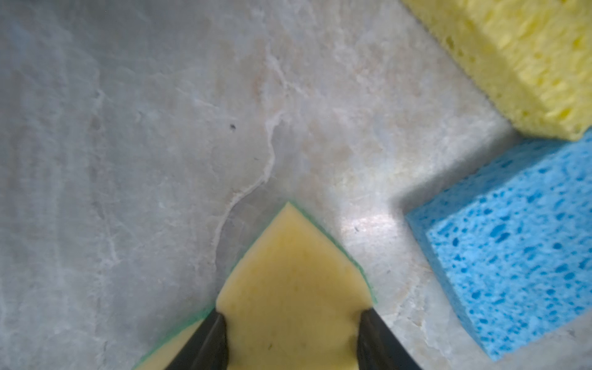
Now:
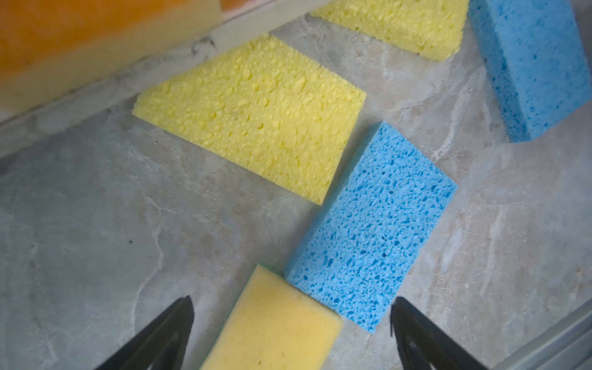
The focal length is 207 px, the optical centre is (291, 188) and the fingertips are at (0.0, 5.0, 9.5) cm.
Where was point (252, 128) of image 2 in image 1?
out of view
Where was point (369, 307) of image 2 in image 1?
[511, 327]
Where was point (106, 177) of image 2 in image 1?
[217, 2]
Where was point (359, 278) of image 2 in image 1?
[526, 281]
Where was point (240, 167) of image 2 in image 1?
[432, 41]
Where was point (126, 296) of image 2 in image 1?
[212, 207]
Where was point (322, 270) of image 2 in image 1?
[484, 243]
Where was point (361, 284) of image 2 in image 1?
[522, 291]
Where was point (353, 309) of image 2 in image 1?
[490, 317]
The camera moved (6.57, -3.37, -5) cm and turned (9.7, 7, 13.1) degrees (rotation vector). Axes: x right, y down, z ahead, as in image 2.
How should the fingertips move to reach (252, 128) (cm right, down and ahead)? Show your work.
Same point in image 1: out of view, so can't triangulate
Depth by eye: about 12.5 cm
Right of the camera: about -2.4 cm
Down from the camera: about -3.4 cm
From the fingertips = (right, down, depth) - fingertips = (-2.4, -3.4, 12.5) - (0.0, 5.0, 9.5) = (-2.4, -8.4, 3.0) cm
Between the fingers? no
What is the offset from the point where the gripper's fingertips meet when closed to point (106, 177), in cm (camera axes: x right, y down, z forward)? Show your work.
Same point in image 1: (217, 2)
Lens distortion: small
With the camera's turn undone = (217, 2) rotated by (-9.7, -7, -13.1) degrees = (163, 70)
Shift in y = 70 - 177 = -107 px
Pixels from centre = 70 - 188 = -118 px
Depth = (focal length * move down - pixels from centre * move ahead) / shift = (207 * (-3.37) - (-118) * (-5)) / (-107) = (-697.59 - 590) / (-107) = -1287.59 / (-107) = 12.0 cm
Right of the camera = (x - centre x) * depth / focal length = (106 - 291) * 12.0 / 207 = -10.7 cm
Down from the camera = (y - centre y) * depth / focal length = (177 - 188) * 12.0 / 207 = -0.6 cm
From the fingertips = (right, down, depth) - fingertips = (-10.7, -0.6, 12.0) - (0.0, 5.0, 9.5) = (-10.7, -5.6, 2.5) cm
Between the fingers? no
